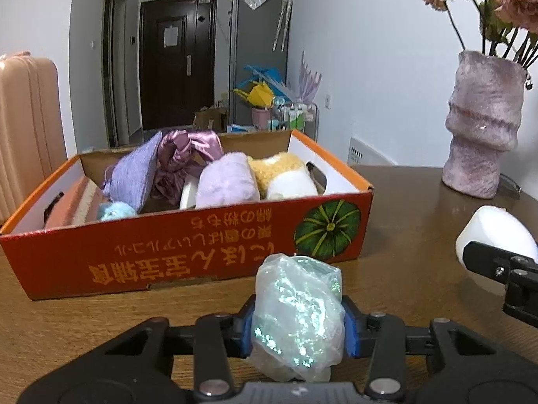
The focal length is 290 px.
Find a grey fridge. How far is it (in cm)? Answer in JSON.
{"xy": [253, 28], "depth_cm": 222.1}
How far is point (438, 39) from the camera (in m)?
0.686
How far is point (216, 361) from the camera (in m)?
0.071
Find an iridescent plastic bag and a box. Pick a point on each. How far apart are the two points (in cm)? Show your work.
Iridescent plastic bag: at (299, 311), depth ≈ 12.0 cm
Box: at (186, 246), depth ≈ 20.0 cm
Gap across the image ≈ 8.5 cm
Depth gap = 20.0 - 12.0 = 8.0 cm
Distance = √(gap across the image² + depth gap²) = √(8.5² + 8.0²) = 11.7 cm
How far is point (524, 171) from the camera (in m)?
0.499
